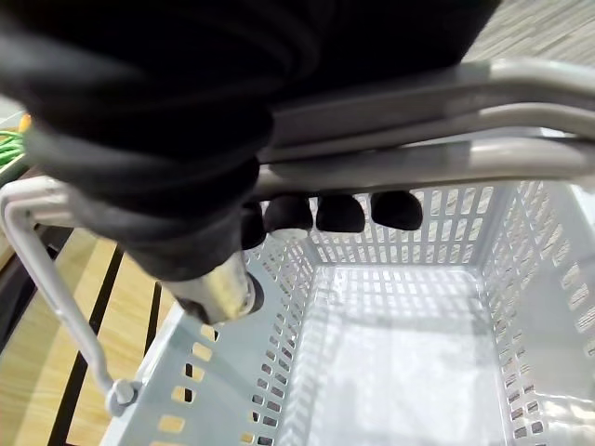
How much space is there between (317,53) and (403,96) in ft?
0.071

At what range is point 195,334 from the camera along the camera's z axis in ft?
0.652

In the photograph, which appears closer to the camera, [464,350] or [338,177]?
[338,177]

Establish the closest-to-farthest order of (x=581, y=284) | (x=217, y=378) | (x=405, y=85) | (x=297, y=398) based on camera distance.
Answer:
(x=405, y=85) → (x=581, y=284) → (x=217, y=378) → (x=297, y=398)

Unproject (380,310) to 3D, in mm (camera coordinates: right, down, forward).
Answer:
(110, 94, 342)

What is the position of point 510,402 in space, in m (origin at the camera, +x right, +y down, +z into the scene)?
(0.196, 0.150, 0.246)

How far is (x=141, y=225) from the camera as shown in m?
0.056

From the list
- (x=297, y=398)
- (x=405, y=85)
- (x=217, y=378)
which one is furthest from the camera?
(x=297, y=398)

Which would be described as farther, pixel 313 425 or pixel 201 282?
pixel 313 425

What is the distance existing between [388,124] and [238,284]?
61mm

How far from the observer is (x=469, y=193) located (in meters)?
0.261

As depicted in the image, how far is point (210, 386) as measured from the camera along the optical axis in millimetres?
210

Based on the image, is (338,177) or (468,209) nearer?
(338,177)

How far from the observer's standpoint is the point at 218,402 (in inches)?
8.50

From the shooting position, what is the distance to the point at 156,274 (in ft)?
0.236

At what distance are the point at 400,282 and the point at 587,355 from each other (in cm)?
20.8

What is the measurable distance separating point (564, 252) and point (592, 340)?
0.053 metres

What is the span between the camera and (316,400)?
0.993ft

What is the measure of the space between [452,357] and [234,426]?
0.224 meters

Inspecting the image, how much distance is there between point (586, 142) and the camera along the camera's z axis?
6.2 cm

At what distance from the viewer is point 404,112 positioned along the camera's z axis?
6.4 cm

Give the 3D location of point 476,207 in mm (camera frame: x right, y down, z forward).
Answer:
(180, -26, 272)

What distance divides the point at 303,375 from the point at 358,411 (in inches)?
2.64
